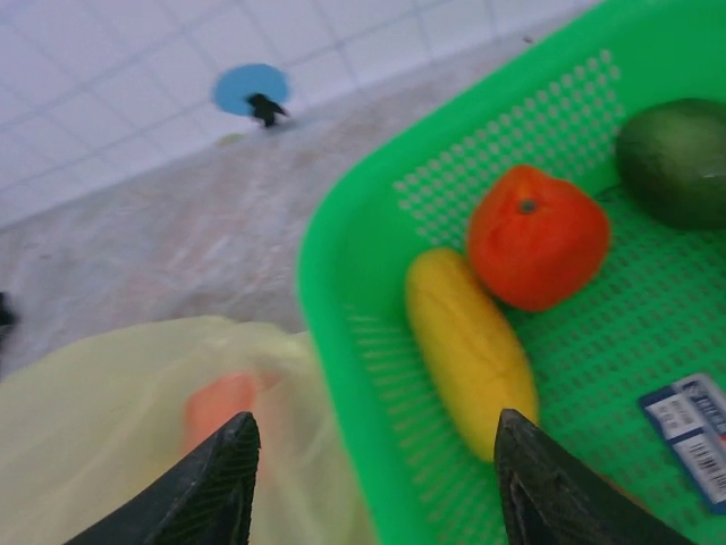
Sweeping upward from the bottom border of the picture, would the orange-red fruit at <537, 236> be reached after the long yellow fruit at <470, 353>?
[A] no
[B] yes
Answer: B
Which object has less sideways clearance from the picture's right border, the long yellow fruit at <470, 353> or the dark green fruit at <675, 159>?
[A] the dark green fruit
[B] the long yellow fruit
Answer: A
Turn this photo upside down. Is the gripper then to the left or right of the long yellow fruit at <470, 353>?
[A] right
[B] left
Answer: A
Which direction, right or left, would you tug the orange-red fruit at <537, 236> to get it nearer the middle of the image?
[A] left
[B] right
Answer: A
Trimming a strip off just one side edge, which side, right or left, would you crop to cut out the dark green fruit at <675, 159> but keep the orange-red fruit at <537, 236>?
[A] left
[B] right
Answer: B
